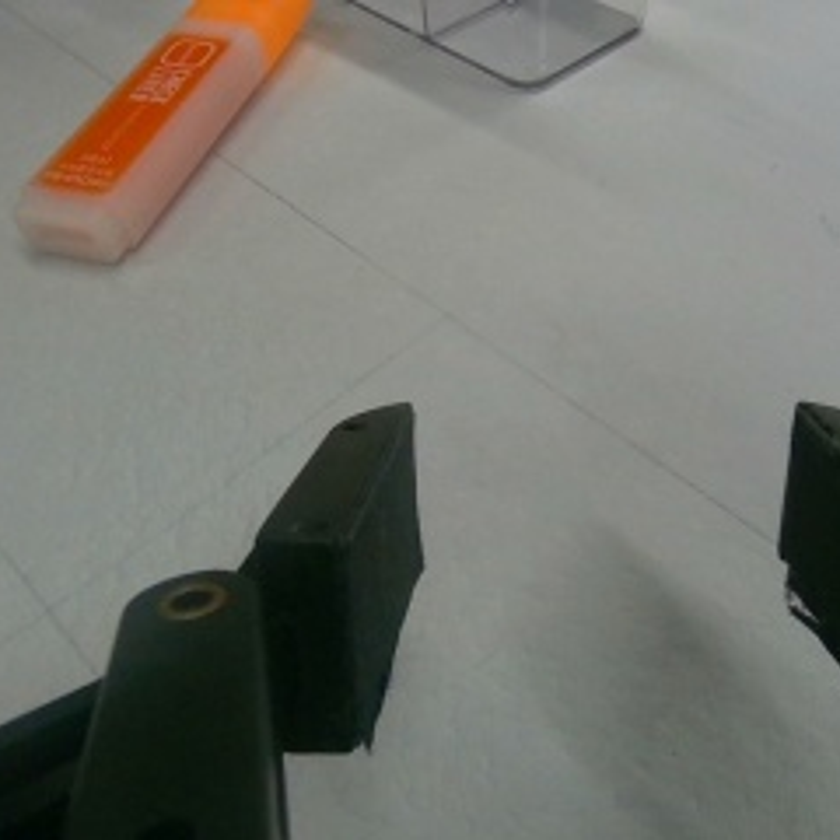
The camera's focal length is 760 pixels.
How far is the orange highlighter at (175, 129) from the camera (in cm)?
18.1
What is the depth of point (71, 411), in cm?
15.1
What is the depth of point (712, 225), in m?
0.188
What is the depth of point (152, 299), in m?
0.169
